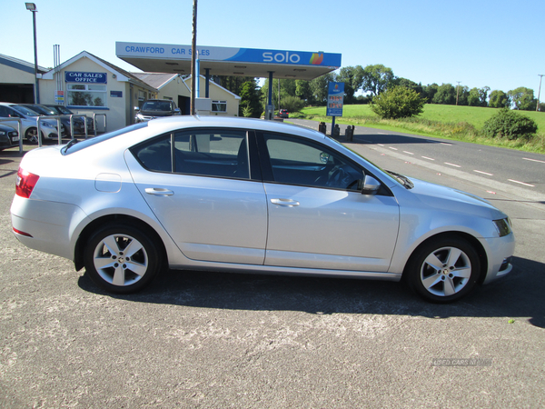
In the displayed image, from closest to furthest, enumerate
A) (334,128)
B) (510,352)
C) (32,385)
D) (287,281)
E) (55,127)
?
(32,385) < (510,352) < (287,281) < (55,127) < (334,128)

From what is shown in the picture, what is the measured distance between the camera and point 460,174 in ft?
45.2

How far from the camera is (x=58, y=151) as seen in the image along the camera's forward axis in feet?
13.6

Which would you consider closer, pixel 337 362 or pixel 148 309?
pixel 337 362

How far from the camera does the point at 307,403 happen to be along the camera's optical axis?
2.51 meters

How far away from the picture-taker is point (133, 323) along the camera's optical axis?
11.0ft

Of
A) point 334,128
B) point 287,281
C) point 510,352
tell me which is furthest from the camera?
point 334,128

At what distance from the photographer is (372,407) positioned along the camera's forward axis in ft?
8.20

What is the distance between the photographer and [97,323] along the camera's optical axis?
331 cm

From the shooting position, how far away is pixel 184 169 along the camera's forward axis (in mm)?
3787

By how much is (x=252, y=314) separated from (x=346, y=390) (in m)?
1.18

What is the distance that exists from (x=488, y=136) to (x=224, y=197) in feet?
115

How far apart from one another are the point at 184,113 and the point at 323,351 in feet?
163

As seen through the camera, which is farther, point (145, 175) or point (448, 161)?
point (448, 161)

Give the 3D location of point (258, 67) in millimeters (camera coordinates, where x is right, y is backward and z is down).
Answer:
(-1025, -29359, -9949)

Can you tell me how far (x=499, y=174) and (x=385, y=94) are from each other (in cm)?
4934

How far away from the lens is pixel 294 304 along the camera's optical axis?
12.5 feet

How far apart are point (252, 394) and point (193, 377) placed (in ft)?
1.39

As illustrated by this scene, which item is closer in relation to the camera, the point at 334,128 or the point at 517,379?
the point at 517,379

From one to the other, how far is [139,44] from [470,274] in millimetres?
26388

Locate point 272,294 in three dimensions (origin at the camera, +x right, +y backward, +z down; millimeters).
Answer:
(5, -4004, 897)

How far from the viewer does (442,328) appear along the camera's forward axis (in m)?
3.53

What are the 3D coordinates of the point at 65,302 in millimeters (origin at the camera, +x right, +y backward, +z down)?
(-1859, -3629, 878)
